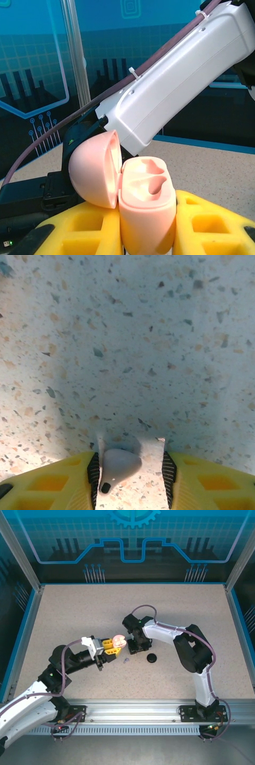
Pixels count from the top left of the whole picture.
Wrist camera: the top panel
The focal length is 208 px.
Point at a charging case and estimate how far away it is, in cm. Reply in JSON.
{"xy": [147, 210], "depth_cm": 6.2}
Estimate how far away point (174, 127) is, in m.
0.816
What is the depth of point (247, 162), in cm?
62.3
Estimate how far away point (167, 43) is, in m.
0.215
